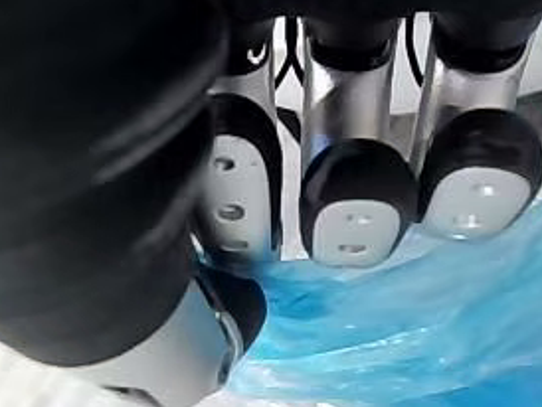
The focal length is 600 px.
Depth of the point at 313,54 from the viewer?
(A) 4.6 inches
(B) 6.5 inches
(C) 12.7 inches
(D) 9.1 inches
(A) 4.6 inches
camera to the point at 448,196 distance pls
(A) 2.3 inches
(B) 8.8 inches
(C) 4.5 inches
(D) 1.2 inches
(C) 4.5 inches
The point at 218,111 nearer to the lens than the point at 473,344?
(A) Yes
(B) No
(A) Yes
